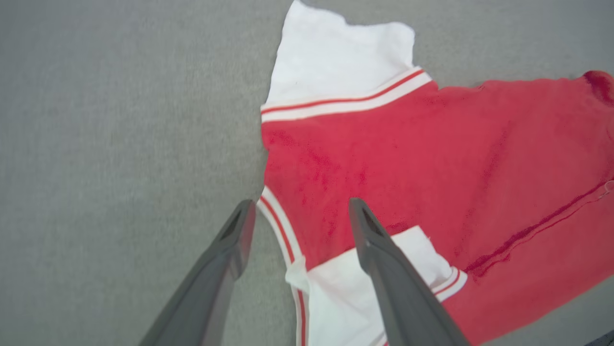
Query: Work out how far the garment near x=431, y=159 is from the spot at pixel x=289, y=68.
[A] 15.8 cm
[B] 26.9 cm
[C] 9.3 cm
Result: A
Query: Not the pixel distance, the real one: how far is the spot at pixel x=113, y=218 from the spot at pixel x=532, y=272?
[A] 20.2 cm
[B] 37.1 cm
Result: B
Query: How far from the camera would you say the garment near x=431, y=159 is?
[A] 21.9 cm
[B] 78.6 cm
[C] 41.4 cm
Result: A
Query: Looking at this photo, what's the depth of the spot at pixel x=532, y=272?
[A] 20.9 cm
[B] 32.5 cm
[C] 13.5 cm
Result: A
